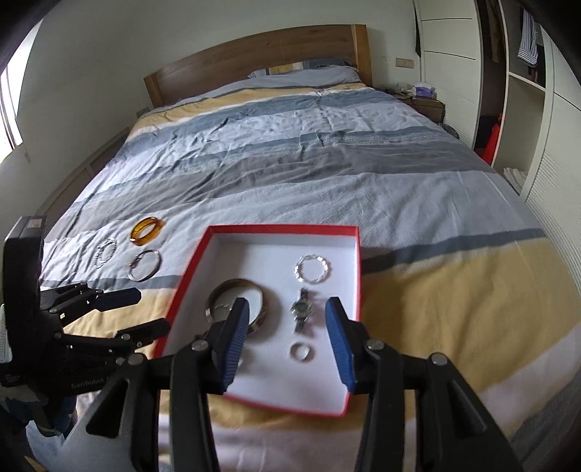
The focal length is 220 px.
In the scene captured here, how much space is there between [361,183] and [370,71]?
1.589 meters

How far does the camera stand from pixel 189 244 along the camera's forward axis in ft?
1.131

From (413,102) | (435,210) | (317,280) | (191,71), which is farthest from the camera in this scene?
(191,71)

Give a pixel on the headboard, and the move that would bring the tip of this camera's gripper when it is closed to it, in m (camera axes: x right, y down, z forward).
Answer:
[254,54], offset (-0.251, -1.461, 1.080)

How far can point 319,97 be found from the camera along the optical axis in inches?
36.31

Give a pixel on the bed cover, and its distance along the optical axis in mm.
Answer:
[326,174], 400 mm

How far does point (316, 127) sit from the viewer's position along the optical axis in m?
0.600

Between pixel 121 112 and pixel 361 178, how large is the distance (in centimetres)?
240.3

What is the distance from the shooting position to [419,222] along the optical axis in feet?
0.914

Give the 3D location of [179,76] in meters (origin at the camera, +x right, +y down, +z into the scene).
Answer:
(-0.891, -1.389, 1.291)

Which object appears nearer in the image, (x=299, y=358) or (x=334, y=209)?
(x=299, y=358)

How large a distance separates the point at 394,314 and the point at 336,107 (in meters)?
0.831

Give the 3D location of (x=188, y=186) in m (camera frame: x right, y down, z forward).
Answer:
(-0.235, -0.137, 0.481)

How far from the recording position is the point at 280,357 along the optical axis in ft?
0.688

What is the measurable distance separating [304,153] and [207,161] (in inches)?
10.93

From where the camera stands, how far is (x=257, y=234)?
0.974ft

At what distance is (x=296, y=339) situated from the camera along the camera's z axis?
8.65 inches

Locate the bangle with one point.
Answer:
(145, 271)

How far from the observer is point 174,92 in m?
1.386
